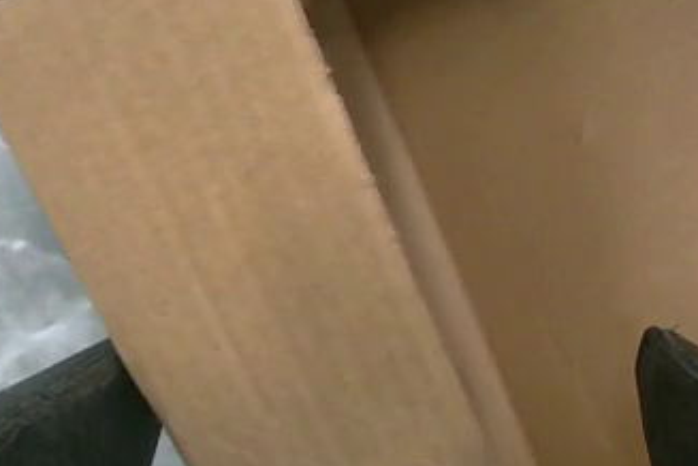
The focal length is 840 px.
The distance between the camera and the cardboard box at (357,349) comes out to 5 in.
